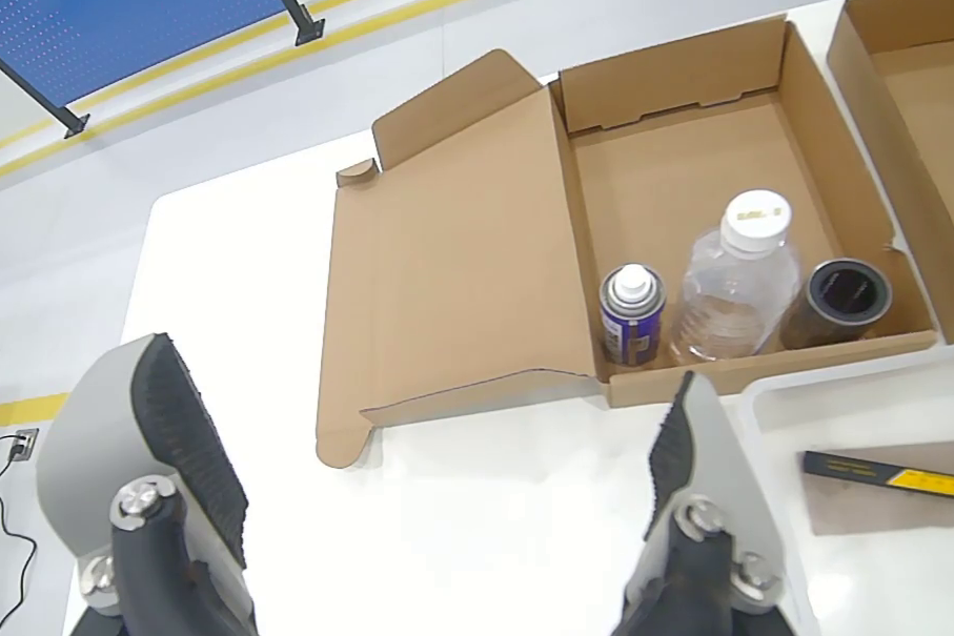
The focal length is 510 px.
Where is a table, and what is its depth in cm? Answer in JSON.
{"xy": [463, 552], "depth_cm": 41.1}
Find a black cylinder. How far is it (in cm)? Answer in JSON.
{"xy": [846, 304], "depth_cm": 33.6}
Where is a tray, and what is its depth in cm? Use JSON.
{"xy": [914, 574], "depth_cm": 31.4}
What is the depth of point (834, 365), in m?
0.327
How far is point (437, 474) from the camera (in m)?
0.441
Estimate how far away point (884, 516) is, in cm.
33.1
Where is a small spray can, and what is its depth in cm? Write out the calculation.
Location: (631, 312)
Edges: (601, 315), (662, 315)
Size in the image = 662 - 601 = 61 px
Physical size ≈ 4.2 cm
Distance = focal length × physical size / size in the image = 510 × 4.2 / 61 = 35.1 cm
